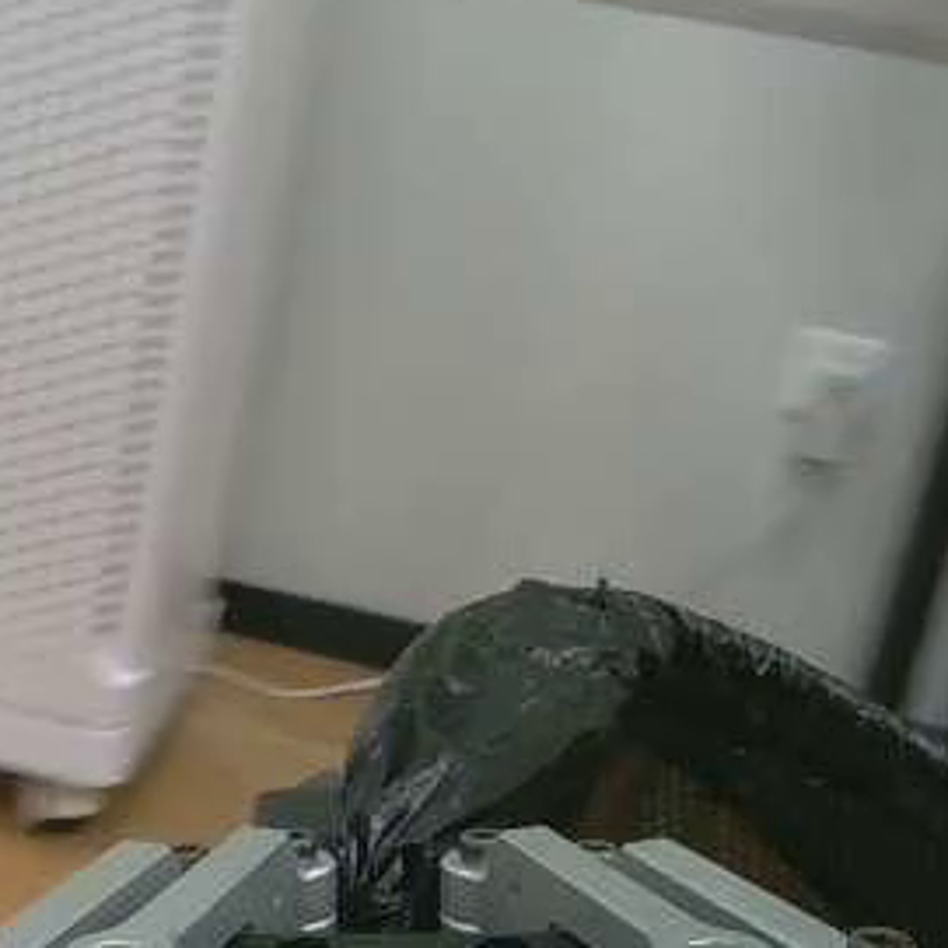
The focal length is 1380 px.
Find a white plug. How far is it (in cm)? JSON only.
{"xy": [837, 372], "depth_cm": 131.7}
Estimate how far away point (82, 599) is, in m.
0.921
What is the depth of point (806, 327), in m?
1.324
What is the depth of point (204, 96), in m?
0.849
